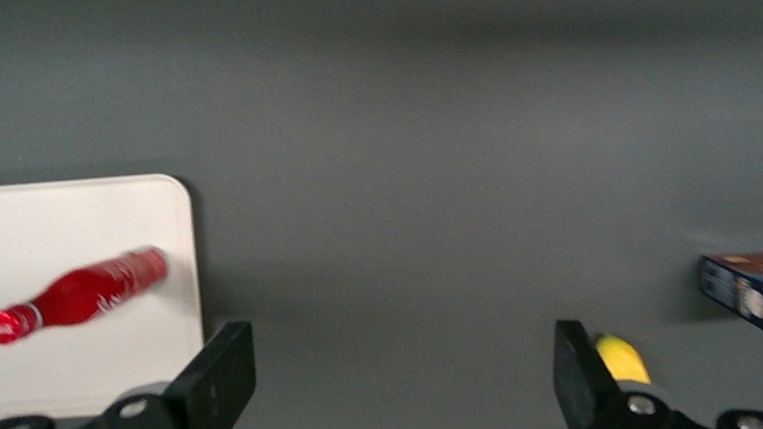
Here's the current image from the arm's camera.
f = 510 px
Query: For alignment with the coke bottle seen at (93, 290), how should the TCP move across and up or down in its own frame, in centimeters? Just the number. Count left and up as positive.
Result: 27.8, -9.6
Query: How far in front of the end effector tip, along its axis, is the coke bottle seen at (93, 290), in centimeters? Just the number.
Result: 26.3
